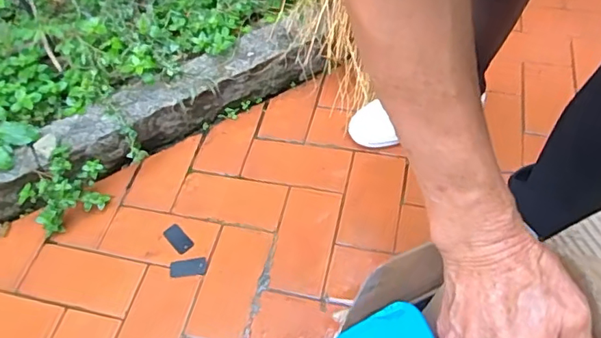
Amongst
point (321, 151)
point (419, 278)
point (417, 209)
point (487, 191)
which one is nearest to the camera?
point (487, 191)

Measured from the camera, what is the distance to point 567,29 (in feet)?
3.731

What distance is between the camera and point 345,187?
0.908 metres

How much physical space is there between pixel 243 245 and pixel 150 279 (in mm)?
159

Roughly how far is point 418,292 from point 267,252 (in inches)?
17.79

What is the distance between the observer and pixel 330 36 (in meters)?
0.999

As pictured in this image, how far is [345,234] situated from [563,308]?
1.856 ft

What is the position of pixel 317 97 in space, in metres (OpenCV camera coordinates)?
(0.034, -0.143, 1.029)

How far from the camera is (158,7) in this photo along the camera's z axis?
104.5 centimetres

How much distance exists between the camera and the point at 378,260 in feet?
2.669

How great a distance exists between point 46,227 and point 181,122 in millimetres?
298

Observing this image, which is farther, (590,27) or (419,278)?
(590,27)

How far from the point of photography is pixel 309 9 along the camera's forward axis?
39.58 inches

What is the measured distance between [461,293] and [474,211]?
57mm

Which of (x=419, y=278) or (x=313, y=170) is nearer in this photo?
(x=419, y=278)

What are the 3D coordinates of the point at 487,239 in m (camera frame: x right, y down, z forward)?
(0.115, 0.043, 0.315)

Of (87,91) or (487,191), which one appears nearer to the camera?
(487,191)

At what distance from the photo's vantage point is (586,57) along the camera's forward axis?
116.7 centimetres

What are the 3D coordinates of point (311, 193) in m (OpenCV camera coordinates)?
(0.019, 0.044, 0.906)

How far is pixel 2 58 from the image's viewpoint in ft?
3.109

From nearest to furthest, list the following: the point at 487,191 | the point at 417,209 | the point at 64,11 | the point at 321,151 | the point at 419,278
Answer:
the point at 487,191 < the point at 419,278 < the point at 417,209 < the point at 321,151 < the point at 64,11

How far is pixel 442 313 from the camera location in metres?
0.351

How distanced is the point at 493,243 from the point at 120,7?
0.904 m
